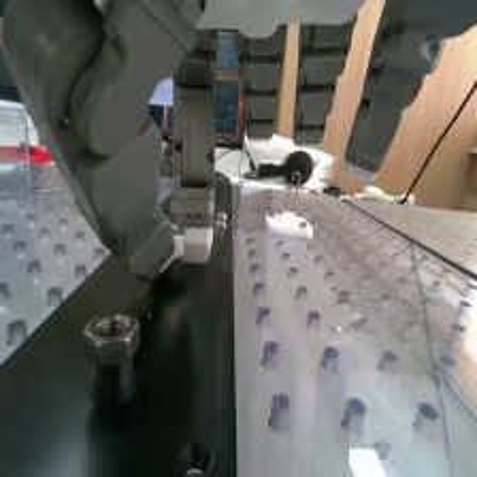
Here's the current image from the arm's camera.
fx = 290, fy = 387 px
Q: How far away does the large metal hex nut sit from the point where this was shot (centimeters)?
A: approx. 7.3 cm
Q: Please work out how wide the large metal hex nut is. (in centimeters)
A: approx. 1.3 cm
